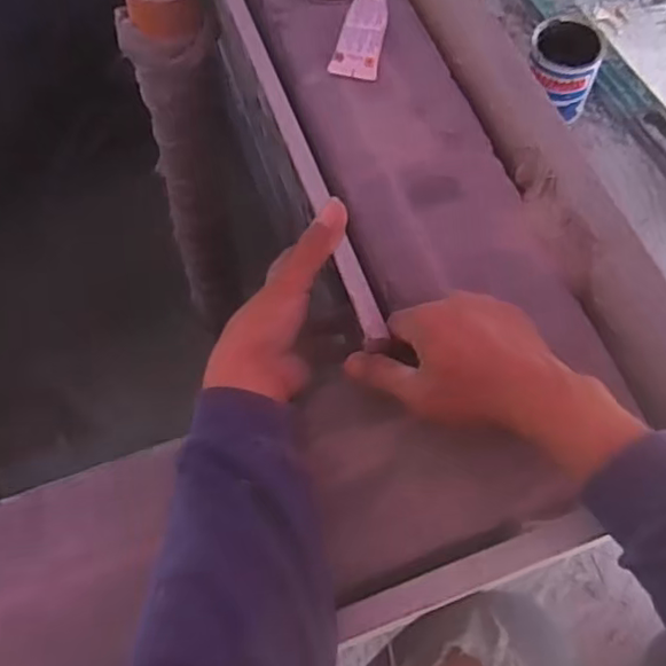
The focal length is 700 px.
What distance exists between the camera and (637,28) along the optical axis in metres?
2.12

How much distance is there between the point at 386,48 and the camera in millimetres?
652

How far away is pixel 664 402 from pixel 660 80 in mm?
1900

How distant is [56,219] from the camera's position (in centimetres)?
189.2

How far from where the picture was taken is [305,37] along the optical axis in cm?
65.9

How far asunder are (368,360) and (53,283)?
66.78 inches

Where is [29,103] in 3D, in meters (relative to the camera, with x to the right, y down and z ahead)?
(-0.754, -0.569, 1.695)

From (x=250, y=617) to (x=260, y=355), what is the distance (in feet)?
0.62

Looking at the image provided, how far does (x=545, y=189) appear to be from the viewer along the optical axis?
56.5 centimetres

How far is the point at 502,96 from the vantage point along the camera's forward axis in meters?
0.60

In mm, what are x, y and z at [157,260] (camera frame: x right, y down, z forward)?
(-503, -208, 1980)

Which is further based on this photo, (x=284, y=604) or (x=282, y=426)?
(x=282, y=426)

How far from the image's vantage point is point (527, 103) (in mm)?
568

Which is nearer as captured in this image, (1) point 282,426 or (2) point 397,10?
(1) point 282,426

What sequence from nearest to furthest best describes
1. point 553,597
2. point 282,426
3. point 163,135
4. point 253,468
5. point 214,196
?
1. point 253,468
2. point 282,426
3. point 553,597
4. point 163,135
5. point 214,196

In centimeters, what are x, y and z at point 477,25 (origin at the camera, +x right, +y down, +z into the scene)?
(12.8, -27.2, 61.0)

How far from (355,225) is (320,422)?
0.582 feet

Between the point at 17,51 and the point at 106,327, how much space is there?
31.02 inches

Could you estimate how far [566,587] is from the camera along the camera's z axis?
2.577 feet

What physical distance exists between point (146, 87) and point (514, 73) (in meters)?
0.48

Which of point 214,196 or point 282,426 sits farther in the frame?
point 214,196

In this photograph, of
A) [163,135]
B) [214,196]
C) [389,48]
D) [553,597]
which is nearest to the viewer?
[389,48]

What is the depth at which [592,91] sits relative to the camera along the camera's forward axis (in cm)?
104.1
